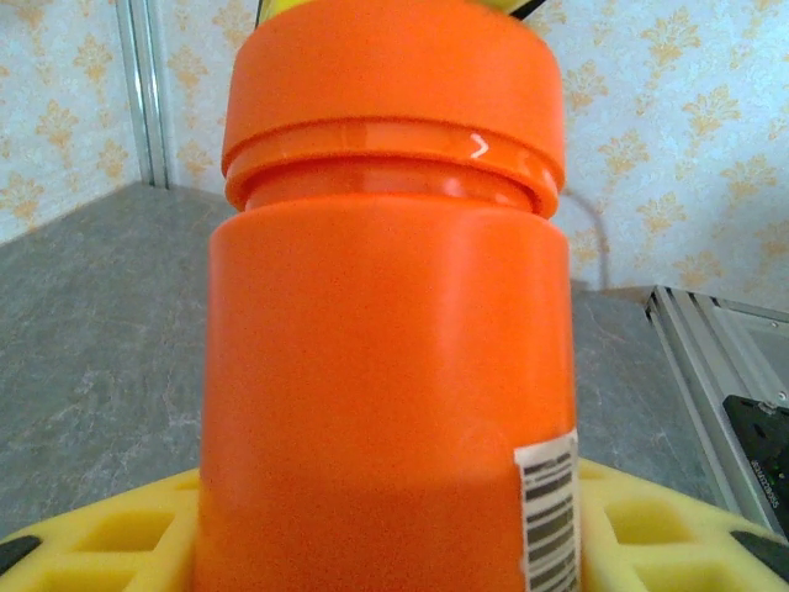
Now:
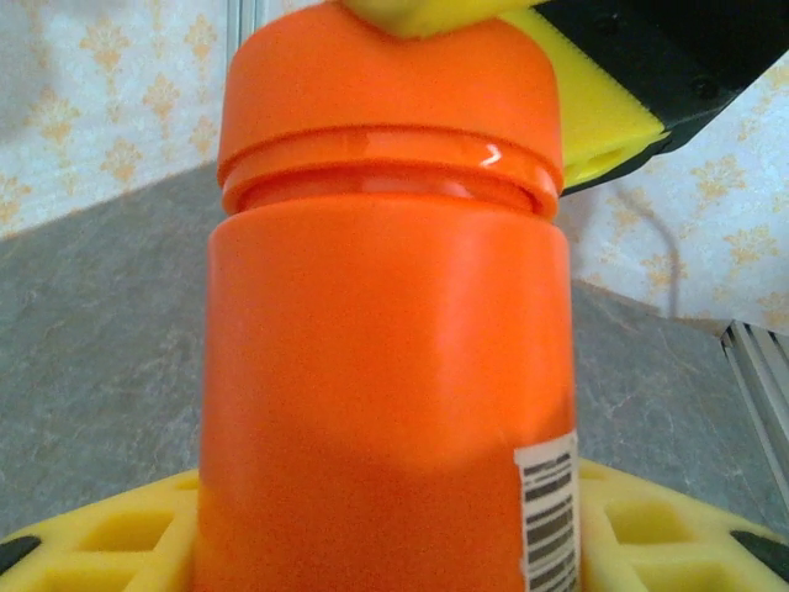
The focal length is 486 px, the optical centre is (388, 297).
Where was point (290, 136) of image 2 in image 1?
moved
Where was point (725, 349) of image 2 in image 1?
[650, 315]
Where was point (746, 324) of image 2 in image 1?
[667, 288]
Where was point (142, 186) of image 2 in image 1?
[49, 221]
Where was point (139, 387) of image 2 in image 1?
[52, 439]
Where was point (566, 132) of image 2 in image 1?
hidden
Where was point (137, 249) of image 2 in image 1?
[46, 290]
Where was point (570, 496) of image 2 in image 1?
on the gripper
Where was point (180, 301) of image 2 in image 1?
[95, 340]
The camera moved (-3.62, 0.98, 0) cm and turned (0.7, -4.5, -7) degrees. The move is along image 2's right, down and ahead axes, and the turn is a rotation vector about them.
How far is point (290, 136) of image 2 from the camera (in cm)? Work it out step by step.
In image 1: it moved, so can't triangulate
Estimated depth ≈ 5.5 cm
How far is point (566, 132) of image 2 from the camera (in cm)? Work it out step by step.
In image 1: hidden, so can't triangulate
Estimated depth ≈ 10.5 cm
